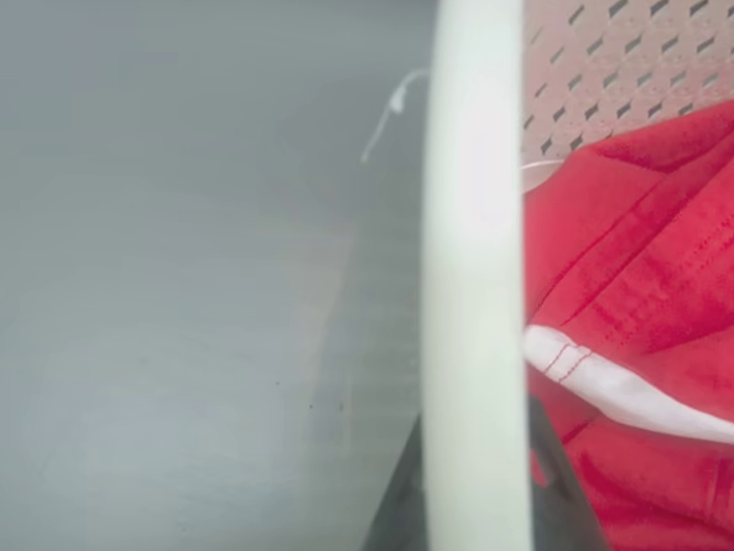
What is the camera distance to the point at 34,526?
22.1cm

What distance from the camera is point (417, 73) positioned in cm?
26.4

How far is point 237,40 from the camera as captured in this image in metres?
0.266

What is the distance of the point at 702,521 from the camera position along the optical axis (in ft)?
0.509

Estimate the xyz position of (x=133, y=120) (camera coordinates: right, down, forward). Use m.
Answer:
(-0.084, -0.056, 0.257)

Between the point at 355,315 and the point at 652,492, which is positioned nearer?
the point at 652,492

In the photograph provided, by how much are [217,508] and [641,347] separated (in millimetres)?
158

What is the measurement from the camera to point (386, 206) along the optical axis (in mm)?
251

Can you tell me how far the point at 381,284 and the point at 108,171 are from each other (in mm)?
106

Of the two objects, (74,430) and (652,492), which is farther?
(74,430)

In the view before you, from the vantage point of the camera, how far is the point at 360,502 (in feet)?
0.736

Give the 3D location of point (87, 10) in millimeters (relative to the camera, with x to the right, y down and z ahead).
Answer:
(-102, -97, 266)

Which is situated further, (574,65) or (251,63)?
(251,63)

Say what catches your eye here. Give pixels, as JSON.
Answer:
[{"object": "handle", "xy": [473, 364]}]

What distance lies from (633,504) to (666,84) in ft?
0.438

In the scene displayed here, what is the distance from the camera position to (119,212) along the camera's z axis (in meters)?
0.248

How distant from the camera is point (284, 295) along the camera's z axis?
242 millimetres

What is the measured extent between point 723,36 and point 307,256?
160 mm
